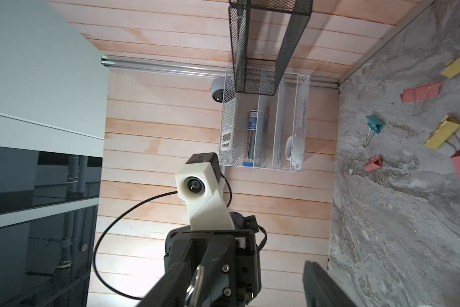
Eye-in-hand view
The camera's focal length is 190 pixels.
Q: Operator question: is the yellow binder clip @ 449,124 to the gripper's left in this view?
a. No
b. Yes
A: a.
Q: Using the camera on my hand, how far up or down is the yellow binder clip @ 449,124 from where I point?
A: up by 0.007 metres
